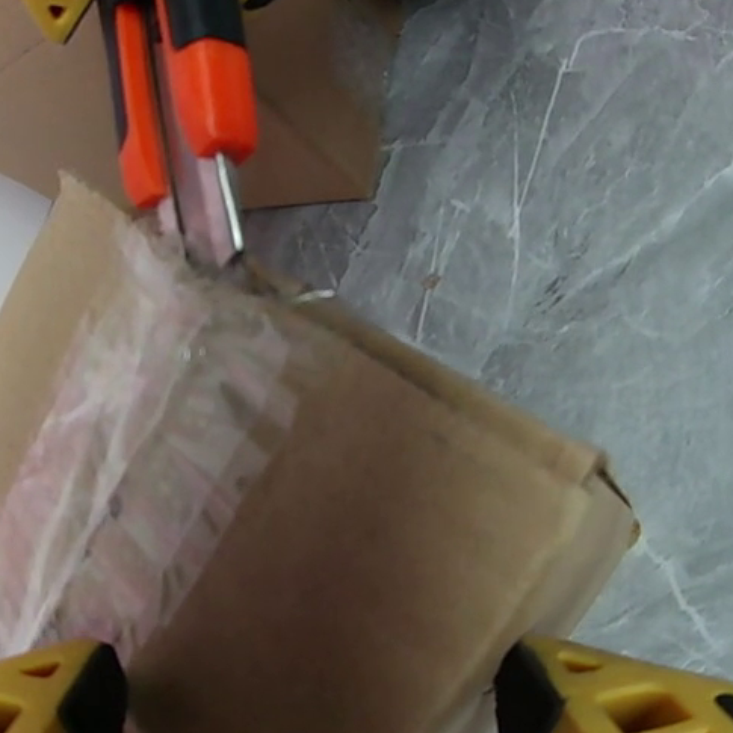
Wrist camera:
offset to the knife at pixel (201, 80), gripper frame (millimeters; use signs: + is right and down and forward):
[-21, -80, +50]
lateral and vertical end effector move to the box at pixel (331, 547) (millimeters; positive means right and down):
[+0, -17]
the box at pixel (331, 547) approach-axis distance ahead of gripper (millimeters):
11
